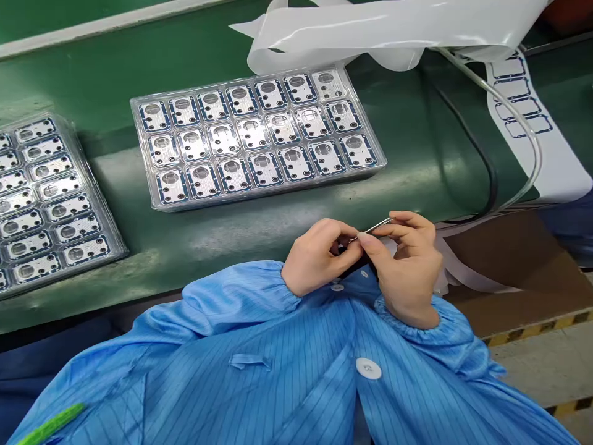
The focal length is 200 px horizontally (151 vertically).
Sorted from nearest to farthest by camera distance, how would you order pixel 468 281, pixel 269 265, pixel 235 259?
pixel 269 265 < pixel 235 259 < pixel 468 281

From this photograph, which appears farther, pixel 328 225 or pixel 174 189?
pixel 174 189

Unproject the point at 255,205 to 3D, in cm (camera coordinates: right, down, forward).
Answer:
(-6.1, -3.3, 28.5)

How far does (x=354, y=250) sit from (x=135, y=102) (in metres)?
0.41

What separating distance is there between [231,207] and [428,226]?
0.820 feet

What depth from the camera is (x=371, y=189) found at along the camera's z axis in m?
0.31

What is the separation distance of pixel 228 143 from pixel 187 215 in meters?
0.15

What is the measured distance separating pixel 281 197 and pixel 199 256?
165mm

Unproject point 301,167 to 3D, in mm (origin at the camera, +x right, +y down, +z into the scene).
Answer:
(6, -100, 274)

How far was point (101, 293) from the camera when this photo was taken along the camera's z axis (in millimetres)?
256

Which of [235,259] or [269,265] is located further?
[235,259]

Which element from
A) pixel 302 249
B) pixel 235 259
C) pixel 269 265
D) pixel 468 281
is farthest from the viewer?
pixel 468 281

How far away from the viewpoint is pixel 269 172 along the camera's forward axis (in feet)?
0.89

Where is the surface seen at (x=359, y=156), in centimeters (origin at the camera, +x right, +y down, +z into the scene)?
(8.5, -12.0, 28.1)

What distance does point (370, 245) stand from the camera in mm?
215

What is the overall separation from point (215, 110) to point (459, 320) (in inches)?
18.94

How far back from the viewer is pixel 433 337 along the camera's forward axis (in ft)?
0.75

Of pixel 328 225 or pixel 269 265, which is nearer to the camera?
pixel 328 225

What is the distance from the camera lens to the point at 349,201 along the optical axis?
301 mm

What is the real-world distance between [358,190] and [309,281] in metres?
0.19

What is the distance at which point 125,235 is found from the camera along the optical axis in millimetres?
265

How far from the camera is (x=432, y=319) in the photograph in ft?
0.75

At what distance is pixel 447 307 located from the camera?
0.27 metres
